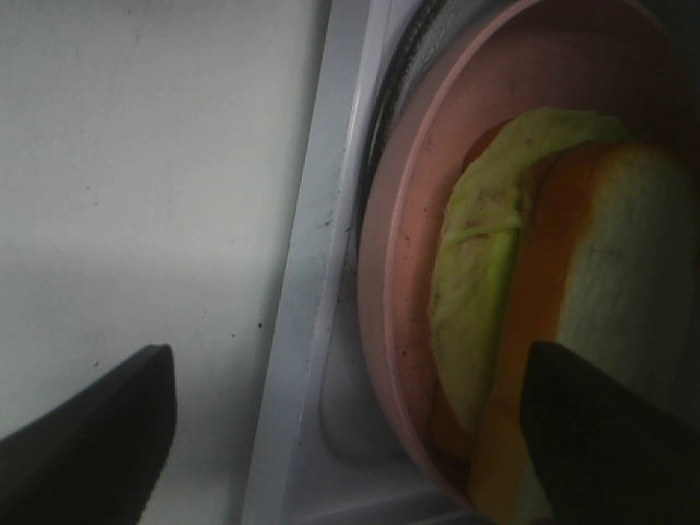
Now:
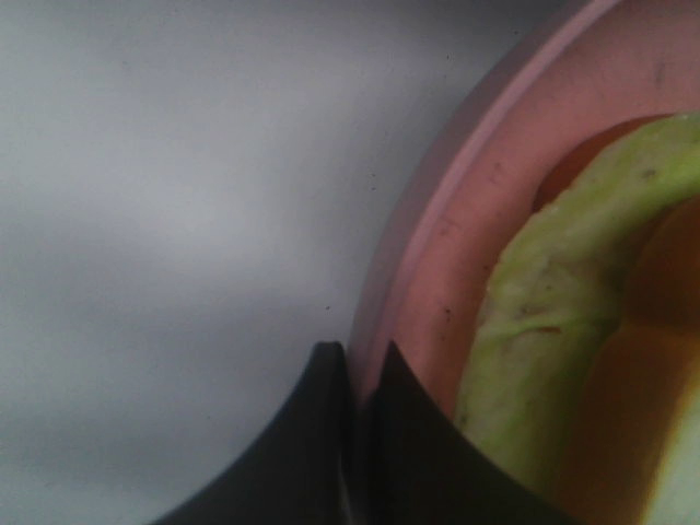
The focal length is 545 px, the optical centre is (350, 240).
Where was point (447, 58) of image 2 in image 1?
[137, 34]
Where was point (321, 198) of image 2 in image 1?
[34, 258]
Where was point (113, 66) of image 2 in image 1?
out of view
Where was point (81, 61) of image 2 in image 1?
out of view
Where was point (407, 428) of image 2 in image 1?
on the gripper
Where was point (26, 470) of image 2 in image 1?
out of view
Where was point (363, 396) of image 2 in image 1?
on the gripper
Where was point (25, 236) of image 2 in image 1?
out of view
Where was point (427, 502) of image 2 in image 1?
on the gripper
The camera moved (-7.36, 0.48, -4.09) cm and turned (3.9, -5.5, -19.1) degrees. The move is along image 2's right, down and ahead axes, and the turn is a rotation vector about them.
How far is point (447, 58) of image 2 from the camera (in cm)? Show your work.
In image 1: (137, 34)
Lens distortion: small
Corrected for the turn = (137, 34) rotated by (-3.9, 5.5, 19.1) degrees = (267, 33)
Shift in x = 267 - 447 = -180 px
Pixels from centre = 267 - 350 = -83 px
Depth = (focal length * move right - pixels from centre * move ahead) / shift = (545 * (-7.36) - (-83) * (-4.09)) / (-180) = (-4011.2 - 339.47) / (-180) = -4350.67 / (-180) = 24.2 cm
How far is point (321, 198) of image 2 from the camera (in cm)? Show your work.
In image 1: (34, 258)
Lens distortion: small
Corrected for the turn = (34, 258) rotated by (-3.9, 5.5, 19.1) degrees = (105, 202)
Shift in x = 105 - 321 = -216 px
Pixels from centre = 105 - 350 = -245 px
Depth = (focal length * move right - pixels from centre * move ahead) / shift = (545 * (-7.36) - (-245) * (-4.09)) / (-216) = (-4011.2 - 1002.05) / (-216) = -5013.25 / (-216) = 23.2 cm
